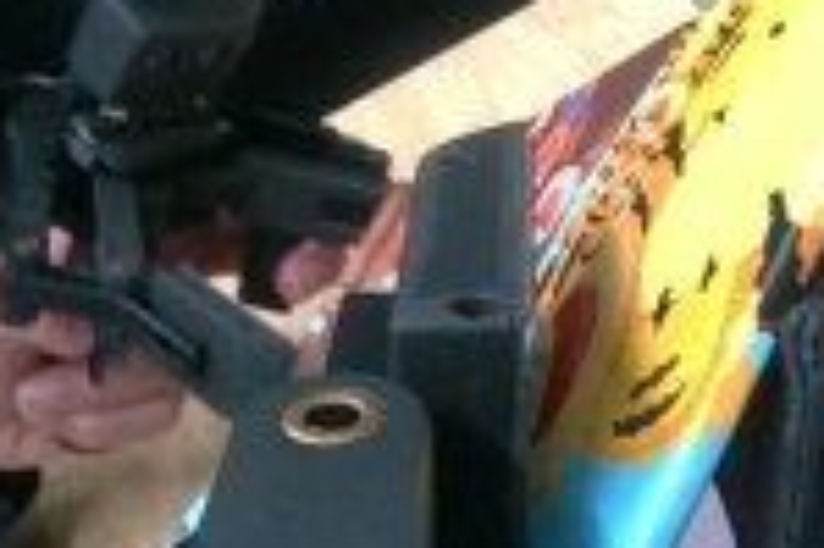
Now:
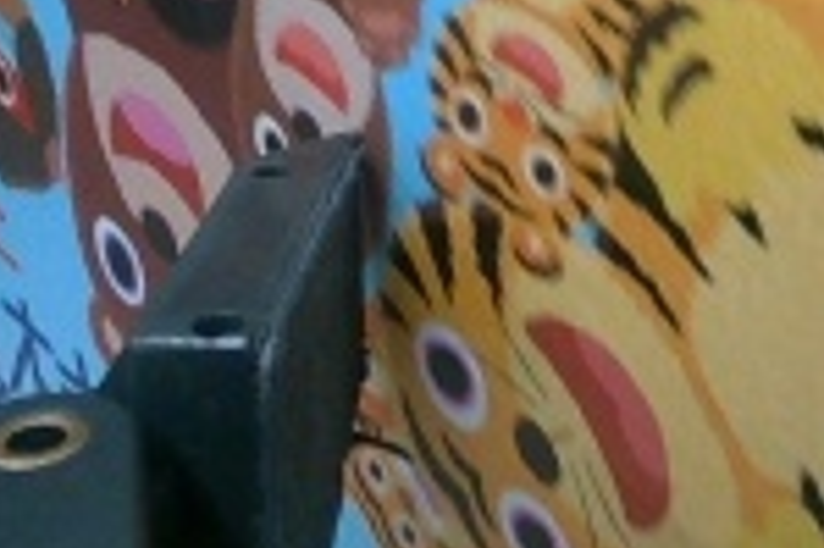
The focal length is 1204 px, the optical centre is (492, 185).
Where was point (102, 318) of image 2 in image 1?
hidden
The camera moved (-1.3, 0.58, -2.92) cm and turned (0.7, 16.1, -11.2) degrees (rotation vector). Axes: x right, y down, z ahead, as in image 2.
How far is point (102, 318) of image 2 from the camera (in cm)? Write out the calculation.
Same point in image 1: hidden, so can't triangulate
Estimated depth ≈ 16.6 cm
